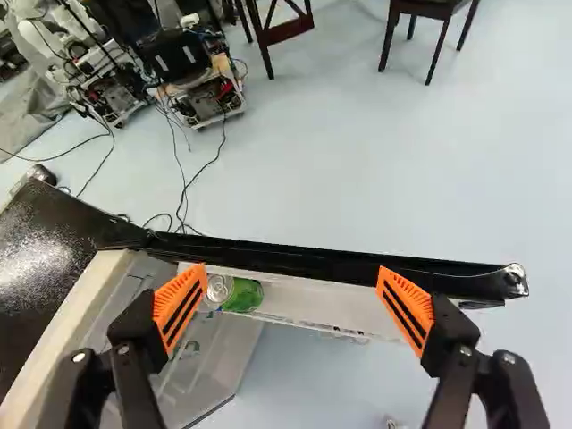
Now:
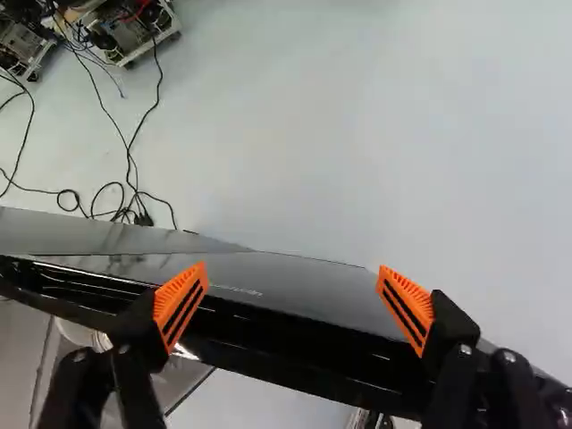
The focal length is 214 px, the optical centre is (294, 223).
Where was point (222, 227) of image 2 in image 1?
hidden
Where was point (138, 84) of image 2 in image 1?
[205, 143]
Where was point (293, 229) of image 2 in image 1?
hidden
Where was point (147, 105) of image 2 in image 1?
[207, 159]
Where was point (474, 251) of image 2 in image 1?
[492, 318]
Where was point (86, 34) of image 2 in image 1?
[175, 103]
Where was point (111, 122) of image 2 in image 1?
[176, 167]
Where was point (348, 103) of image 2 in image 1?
[372, 175]
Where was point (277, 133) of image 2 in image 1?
[311, 191]
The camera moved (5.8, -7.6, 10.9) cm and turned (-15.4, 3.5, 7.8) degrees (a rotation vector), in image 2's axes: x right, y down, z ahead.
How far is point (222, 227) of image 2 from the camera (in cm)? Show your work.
In image 1: hidden, so can't triangulate
Depth ≈ 104.7 cm
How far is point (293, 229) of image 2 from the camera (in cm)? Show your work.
In image 1: hidden, so can't triangulate
Depth ≈ 97.2 cm
